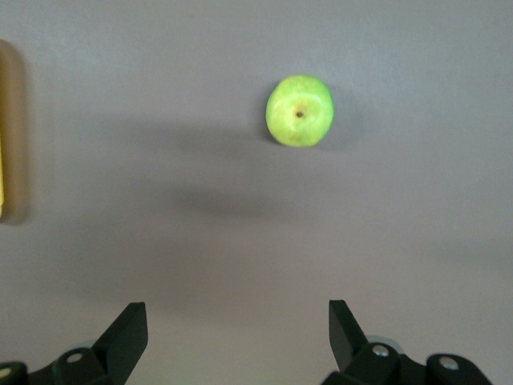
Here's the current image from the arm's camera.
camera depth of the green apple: 33.0 cm
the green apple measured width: 7.2 cm
